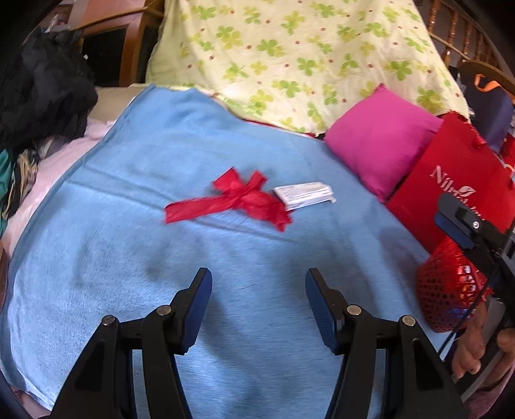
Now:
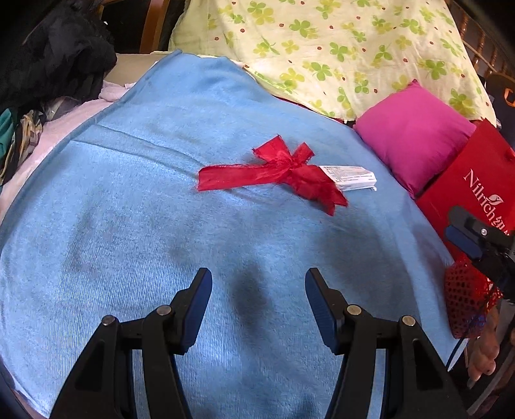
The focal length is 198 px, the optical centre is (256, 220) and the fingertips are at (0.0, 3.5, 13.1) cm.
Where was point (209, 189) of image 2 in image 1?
[175, 221]
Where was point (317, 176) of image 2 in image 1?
[264, 200]
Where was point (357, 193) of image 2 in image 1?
[311, 208]
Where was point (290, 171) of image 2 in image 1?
[240, 199]
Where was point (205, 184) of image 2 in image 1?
[171, 217]
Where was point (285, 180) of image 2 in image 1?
[238, 206]
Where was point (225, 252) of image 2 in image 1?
[187, 269]
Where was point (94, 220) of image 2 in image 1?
[90, 249]
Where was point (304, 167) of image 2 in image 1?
[253, 194]
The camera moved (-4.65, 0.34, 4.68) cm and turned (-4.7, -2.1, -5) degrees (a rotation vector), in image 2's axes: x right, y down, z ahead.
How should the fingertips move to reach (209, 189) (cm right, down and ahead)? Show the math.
Match in image 1: (175, 221)
Lens distortion: too large to triangulate
Estimated depth ≈ 18.8 cm
Right of the camera ≈ -4.6 cm
Down from the camera ≈ -3.1 cm
From the fingertips = (right, down, depth) - fingertips = (-4.6, -3.1, 18.8) - (0.0, 3.5, 13.1) = (-4.6, -6.6, 5.7) cm
Is that point where the fingertips would close? no
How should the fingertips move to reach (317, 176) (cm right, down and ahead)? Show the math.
Match in image 1: (264, 200)
Lens distortion: too large to triangulate
Estimated depth ≈ 21.6 cm
Right of the camera ≈ 7.0 cm
Down from the camera ≈ -5.1 cm
From the fingertips = (right, down, depth) - fingertips = (7.0, -5.1, 21.6) - (0.0, 3.5, 13.1) = (7.0, -8.6, 8.5) cm
Is that point where the fingertips would close? no
